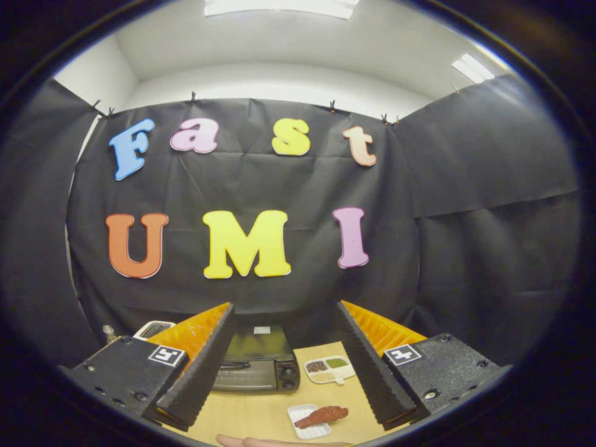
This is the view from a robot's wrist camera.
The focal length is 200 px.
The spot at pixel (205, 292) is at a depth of twenty-six inches.
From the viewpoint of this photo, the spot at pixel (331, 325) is thirty inches away.
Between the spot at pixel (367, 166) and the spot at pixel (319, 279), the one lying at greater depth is the spot at pixel (367, 166).
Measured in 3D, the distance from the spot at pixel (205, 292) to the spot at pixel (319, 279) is eighteen inches.
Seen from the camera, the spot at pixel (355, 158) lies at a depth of thirty-eight inches.
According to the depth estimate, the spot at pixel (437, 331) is twenty-five inches from the camera.
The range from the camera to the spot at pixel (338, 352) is twenty-four inches.
